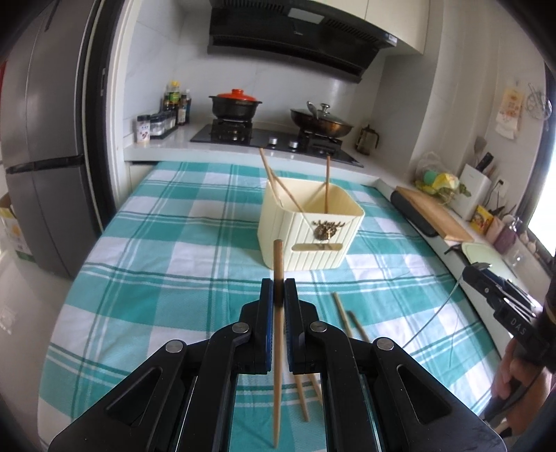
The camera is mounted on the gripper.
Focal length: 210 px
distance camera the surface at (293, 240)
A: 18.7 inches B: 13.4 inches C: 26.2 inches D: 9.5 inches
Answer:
B
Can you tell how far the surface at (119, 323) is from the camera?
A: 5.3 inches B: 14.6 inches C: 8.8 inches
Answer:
C
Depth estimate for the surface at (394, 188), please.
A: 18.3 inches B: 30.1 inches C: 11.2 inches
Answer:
B
